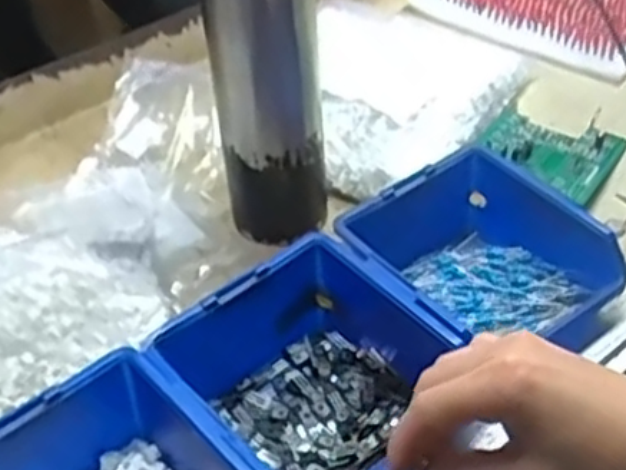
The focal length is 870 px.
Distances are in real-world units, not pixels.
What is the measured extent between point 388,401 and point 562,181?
0.702 ft

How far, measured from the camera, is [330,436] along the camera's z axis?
0.45 m

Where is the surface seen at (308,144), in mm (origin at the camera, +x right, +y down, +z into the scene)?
(-2, -55, 533)

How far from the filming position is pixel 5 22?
207.7cm

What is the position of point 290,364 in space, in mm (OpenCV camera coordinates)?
(-12, 72, 484)

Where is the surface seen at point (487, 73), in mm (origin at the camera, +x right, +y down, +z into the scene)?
(133, -122, 653)

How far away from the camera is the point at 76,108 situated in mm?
680

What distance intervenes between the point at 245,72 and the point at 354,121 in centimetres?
13.0

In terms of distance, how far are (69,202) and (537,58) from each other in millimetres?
383

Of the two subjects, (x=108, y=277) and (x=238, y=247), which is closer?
(x=108, y=277)

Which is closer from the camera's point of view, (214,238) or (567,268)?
(567,268)

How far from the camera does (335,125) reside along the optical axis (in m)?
0.62

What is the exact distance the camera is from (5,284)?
504mm

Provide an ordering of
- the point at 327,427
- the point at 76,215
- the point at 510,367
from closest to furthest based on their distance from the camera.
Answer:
the point at 510,367 < the point at 327,427 < the point at 76,215

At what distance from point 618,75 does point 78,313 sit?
0.45m

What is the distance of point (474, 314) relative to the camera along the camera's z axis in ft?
1.64

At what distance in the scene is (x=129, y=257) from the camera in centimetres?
51.8

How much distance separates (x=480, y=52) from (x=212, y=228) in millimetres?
265

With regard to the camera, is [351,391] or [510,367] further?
[351,391]

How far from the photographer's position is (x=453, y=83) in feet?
2.09

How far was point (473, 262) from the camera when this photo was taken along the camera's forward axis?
52.7 centimetres

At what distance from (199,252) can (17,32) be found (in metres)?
1.70

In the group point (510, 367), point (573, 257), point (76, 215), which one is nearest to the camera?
point (510, 367)
